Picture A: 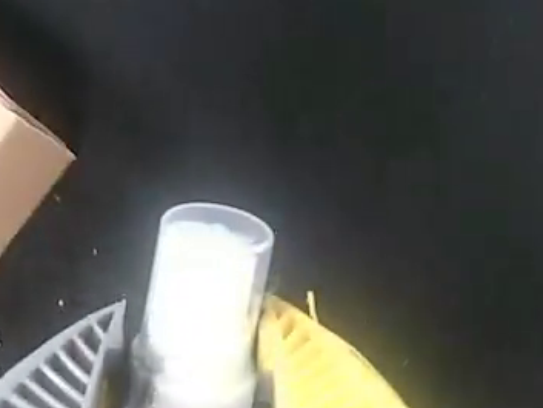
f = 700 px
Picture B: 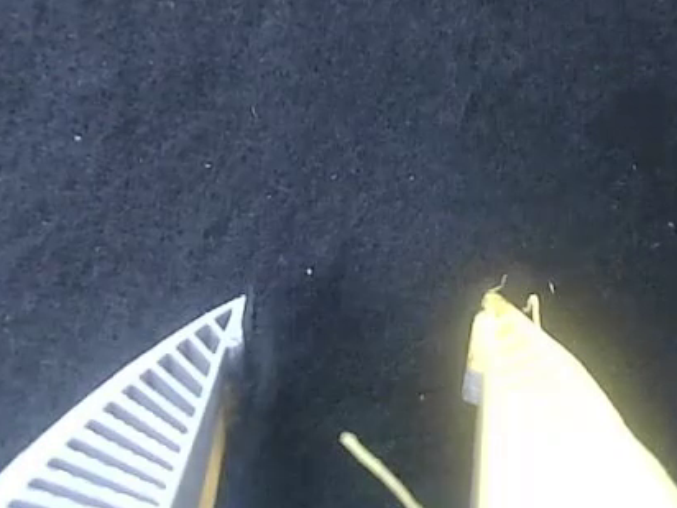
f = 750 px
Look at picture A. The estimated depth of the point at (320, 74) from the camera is 24.8 cm.
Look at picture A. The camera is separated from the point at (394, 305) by 23.3 cm.
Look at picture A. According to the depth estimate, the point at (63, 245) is 24.4 cm from the camera.
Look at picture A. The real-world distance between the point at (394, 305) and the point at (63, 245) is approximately 11.6 cm.
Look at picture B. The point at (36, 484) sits 9.8 cm from the camera.
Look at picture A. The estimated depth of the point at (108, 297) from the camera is 24.0 cm.
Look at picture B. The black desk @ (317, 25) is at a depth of 16.9 cm.
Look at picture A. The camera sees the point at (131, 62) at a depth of 25.4 cm.
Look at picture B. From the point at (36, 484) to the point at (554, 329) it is 10.5 cm.
